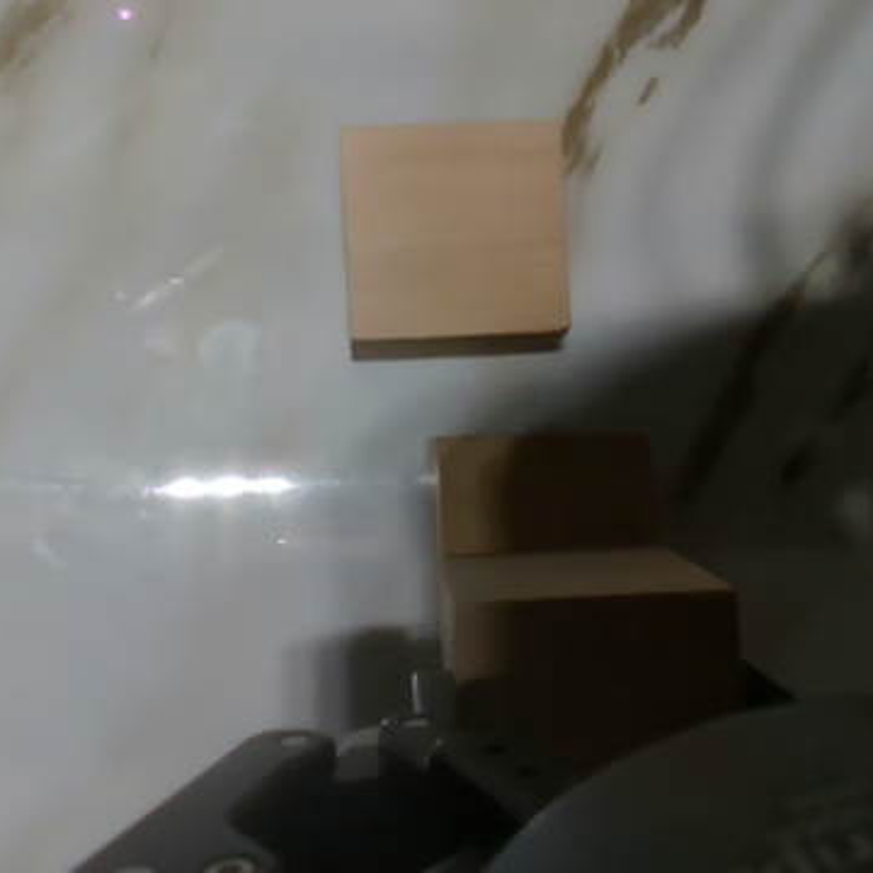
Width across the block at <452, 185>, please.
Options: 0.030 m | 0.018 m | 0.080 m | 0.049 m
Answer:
0.049 m
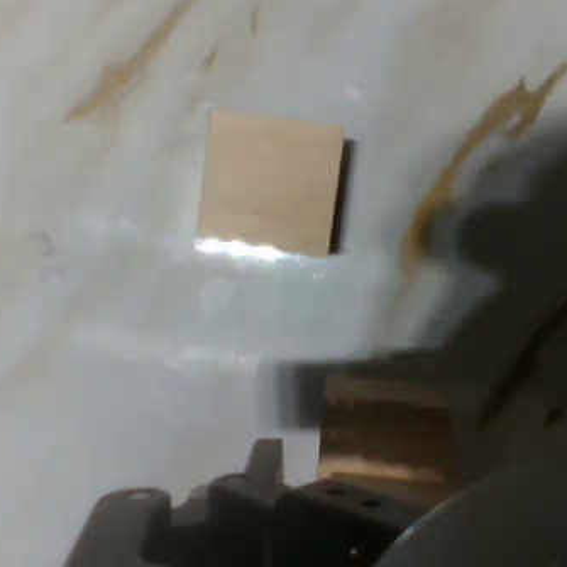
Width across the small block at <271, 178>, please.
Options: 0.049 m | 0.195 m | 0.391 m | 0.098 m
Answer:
0.049 m
